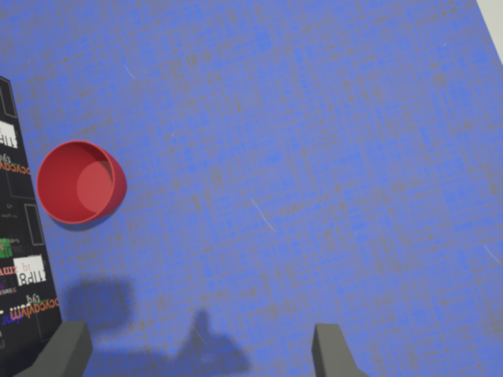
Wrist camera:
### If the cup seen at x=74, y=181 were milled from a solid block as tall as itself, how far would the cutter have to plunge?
approx. 3.4 cm

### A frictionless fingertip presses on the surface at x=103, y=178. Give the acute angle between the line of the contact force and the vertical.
approx. 0°

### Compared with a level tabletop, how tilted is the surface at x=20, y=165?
approx. 90°

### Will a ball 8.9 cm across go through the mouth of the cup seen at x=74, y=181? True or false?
false

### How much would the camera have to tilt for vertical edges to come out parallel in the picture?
approx. 80°

